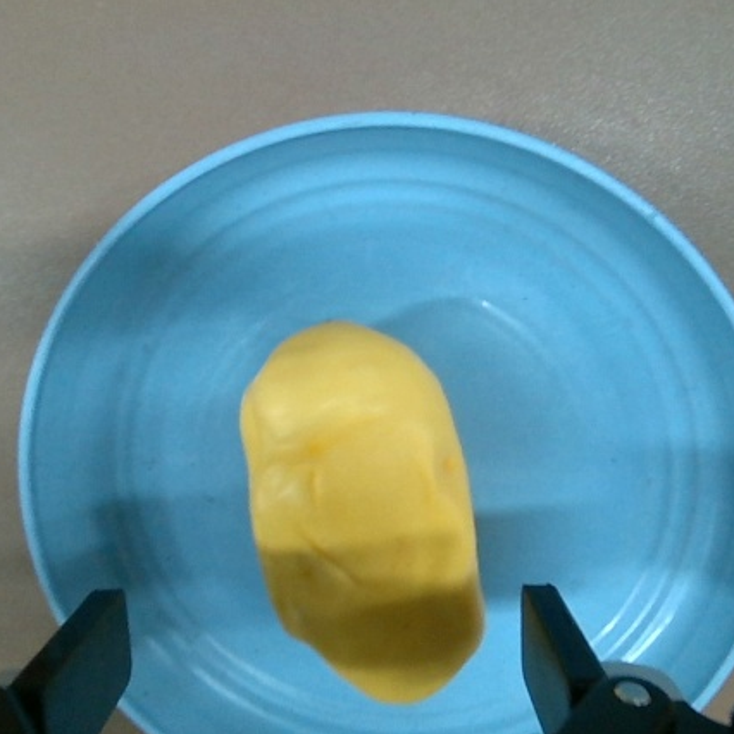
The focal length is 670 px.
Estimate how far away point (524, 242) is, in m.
0.172
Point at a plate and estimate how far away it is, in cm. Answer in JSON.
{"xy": [590, 374], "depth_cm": 17.9}
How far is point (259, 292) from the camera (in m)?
0.184
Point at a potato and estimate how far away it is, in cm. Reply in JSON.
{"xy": [362, 500], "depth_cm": 13.8}
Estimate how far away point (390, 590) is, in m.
0.141
